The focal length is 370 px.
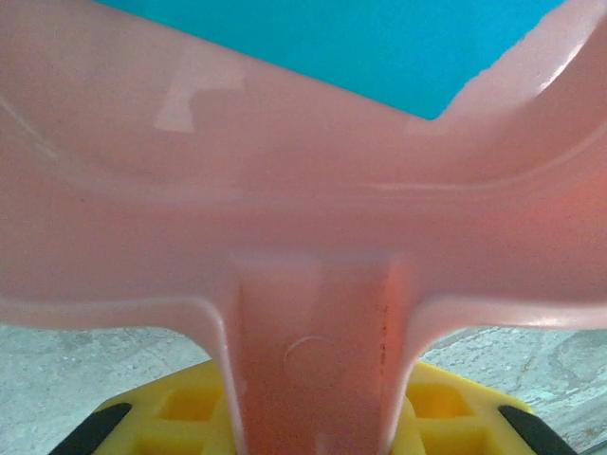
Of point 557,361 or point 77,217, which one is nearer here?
point 77,217

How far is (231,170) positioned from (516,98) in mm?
57

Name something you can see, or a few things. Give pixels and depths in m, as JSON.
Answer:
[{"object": "dustpan handle", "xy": [313, 351], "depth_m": 0.055}, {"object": "turquoise scrap", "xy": [332, 43], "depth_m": 0.066}]

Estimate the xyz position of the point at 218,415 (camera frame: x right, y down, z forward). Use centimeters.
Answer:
(-1.5, 3.2, 6.3)

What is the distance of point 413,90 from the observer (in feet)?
0.230

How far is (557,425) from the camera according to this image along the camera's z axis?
16.5cm

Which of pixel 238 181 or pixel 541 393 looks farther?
pixel 541 393

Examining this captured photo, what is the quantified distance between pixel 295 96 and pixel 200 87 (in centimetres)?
1.8

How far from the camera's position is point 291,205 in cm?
7.0

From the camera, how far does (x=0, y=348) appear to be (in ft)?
0.367

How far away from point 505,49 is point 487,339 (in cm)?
9.4

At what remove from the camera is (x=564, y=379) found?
14.3 centimetres

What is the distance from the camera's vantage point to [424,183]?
0.247 ft

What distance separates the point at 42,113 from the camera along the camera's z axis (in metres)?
0.070

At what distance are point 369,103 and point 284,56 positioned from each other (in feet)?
0.059

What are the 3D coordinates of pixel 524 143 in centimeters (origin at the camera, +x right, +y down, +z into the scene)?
(4.3, -1.7, 7.3)

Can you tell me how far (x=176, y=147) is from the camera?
0.073m
